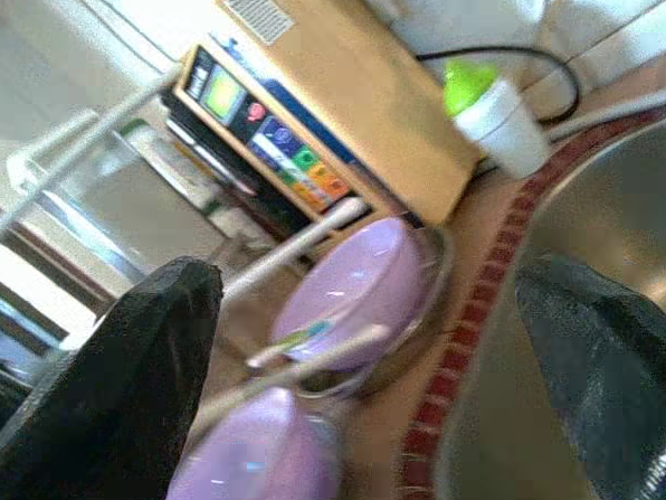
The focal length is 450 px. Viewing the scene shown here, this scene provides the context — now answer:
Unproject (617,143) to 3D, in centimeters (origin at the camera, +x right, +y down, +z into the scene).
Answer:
(21.3, -8.0, 33.0)

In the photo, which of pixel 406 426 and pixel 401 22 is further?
pixel 401 22

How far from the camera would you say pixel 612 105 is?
0.336 meters

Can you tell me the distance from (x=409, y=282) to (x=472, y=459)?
0.391 ft

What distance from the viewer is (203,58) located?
39.4 centimetres

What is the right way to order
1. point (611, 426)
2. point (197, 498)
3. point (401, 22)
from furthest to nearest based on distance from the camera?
point (401, 22) → point (197, 498) → point (611, 426)

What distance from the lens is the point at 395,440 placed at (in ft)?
0.919

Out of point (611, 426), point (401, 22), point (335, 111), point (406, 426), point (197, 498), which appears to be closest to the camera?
point (611, 426)

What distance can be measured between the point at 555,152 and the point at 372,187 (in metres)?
0.157

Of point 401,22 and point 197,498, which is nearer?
point 197,498

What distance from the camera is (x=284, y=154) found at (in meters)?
0.434

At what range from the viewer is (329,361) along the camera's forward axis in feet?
1.051

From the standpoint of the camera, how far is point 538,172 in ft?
1.233

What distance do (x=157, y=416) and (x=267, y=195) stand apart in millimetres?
475

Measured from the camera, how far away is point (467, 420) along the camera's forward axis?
0.278 m

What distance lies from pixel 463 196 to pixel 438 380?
0.743 ft

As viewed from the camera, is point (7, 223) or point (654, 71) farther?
point (7, 223)

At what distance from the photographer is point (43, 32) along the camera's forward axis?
836 millimetres

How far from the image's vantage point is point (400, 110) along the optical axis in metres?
0.409

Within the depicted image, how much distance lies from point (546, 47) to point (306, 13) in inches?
8.48

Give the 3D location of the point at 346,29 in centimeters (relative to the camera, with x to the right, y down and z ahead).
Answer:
(1.3, -20.0, 40.2)

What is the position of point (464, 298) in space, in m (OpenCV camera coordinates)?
(0.097, 0.036, 0.332)

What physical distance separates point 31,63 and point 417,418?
101.9 cm
